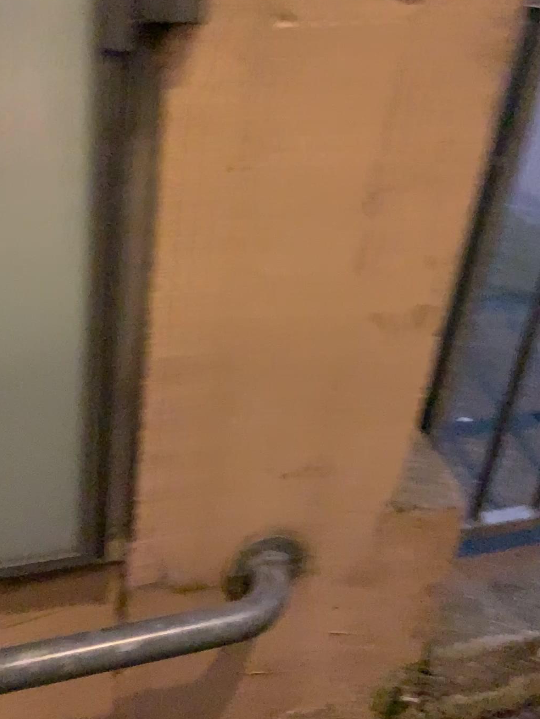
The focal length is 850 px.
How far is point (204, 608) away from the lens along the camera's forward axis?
3.14 ft

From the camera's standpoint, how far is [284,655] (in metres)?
1.16

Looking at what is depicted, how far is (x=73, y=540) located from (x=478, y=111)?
597 mm

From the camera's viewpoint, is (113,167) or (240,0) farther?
(113,167)

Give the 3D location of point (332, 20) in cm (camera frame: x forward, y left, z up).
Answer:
(69, -5, 28)

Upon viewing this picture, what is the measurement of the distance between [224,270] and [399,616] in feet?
2.09

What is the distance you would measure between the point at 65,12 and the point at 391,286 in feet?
1.38

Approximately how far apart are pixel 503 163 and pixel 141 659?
76 centimetres

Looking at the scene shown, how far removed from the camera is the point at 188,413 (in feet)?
2.86

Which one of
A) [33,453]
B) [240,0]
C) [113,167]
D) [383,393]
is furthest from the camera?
[383,393]

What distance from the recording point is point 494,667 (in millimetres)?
1391

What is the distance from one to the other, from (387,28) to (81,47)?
26 centimetres

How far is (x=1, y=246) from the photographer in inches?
27.6

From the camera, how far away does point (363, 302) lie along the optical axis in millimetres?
867

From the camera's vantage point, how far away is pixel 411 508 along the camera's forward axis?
43.5 inches

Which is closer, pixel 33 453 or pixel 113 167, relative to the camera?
pixel 113 167

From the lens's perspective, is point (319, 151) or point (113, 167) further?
point (319, 151)

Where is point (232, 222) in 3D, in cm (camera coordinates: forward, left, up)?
(76, 3, 12)

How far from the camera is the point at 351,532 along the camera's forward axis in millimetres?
1063

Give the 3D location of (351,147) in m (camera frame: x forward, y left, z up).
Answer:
(0.77, -0.08, 0.19)

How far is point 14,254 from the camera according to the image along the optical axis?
0.71m

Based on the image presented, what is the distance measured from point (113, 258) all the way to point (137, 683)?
1.94ft

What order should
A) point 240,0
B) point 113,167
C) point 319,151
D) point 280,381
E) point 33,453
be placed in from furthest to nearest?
point 280,381, point 33,453, point 319,151, point 113,167, point 240,0
